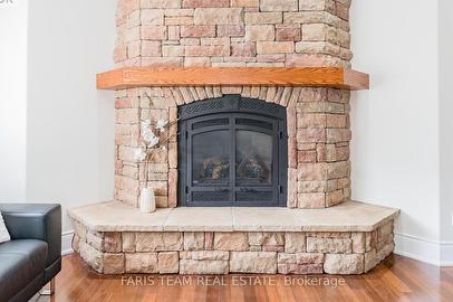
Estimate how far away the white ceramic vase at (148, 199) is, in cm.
307.2
